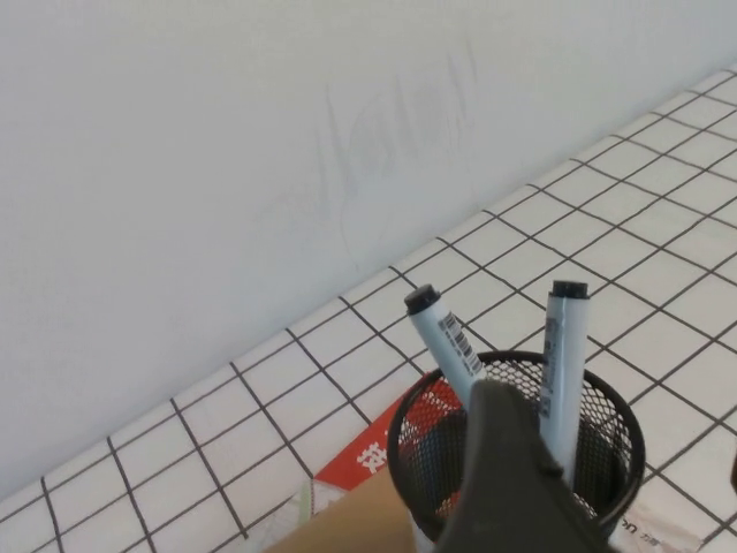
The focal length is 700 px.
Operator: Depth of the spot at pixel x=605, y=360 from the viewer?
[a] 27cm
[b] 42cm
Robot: b
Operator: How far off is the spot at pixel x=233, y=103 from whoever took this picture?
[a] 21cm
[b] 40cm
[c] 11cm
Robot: b
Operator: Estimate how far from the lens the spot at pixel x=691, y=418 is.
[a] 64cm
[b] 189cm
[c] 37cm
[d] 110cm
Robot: c
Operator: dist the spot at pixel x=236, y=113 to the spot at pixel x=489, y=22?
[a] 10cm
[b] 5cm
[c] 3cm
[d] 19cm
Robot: d
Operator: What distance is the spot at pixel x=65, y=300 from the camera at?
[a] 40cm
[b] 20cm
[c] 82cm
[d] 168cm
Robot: a
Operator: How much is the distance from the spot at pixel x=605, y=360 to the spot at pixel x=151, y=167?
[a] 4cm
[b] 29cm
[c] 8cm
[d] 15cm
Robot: b
